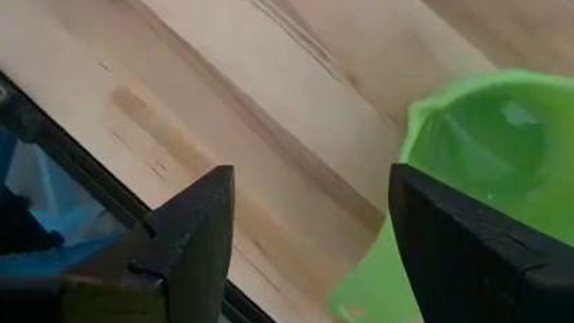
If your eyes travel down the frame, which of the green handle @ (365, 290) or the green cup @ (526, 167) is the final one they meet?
the green handle

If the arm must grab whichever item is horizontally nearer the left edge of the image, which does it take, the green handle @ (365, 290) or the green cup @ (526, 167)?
the green handle

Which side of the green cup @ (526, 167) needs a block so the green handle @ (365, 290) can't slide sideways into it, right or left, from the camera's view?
left

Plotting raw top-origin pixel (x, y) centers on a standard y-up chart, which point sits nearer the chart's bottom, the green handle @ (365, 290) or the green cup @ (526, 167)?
the green cup

